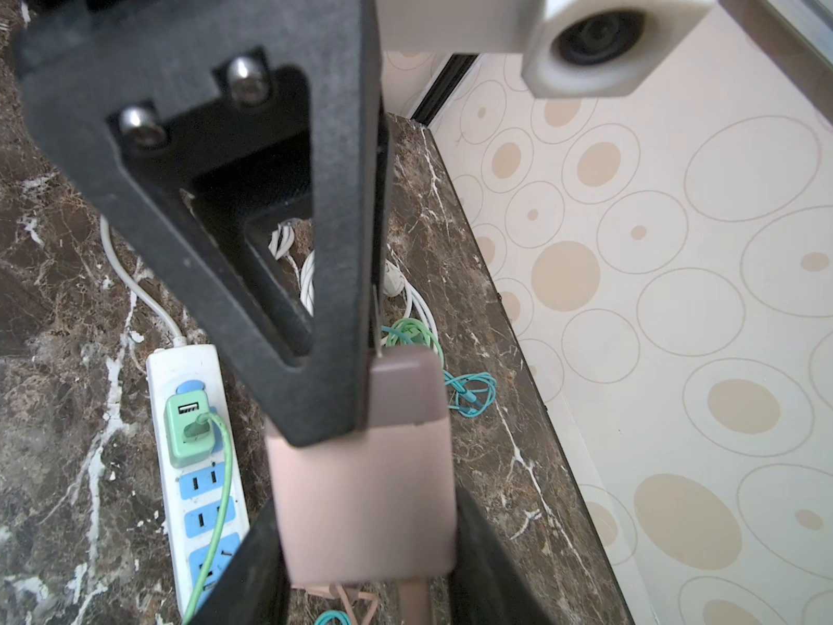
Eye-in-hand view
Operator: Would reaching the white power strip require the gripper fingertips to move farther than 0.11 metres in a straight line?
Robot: Yes.
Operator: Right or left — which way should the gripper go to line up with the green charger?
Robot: Left.
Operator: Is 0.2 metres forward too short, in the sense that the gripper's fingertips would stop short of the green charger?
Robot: No.
